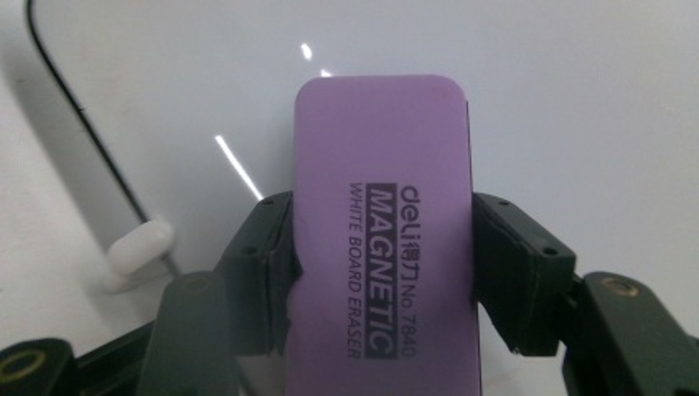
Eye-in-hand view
Query: Which is the more distant of the purple eraser located at x=383, y=223 and the surface at x=244, y=126?
Result: The surface at x=244, y=126.
Query: The surface at x=500, y=261 or the surface at x=625, y=58: which one is nearer the camera?
Result: The surface at x=500, y=261.
Query: distance camera the surface at x=500, y=306
Result: 7.8 cm.
Query: Distance of the surface at x=25, y=180 from camera < 8 cm? Return a boolean.
Result: False
Query: Check whether the distance from the camera to the surface at x=208, y=136 is below 32 cm. Return a boolean.
Result: True
Query: In this image, is the surface at x=197, y=116 over 30 cm away from the camera? Return a boolean.
Result: False
Query: So how far is the purple eraser located at x=383, y=223 from the surface at x=500, y=306?
Result: 3.1 cm.
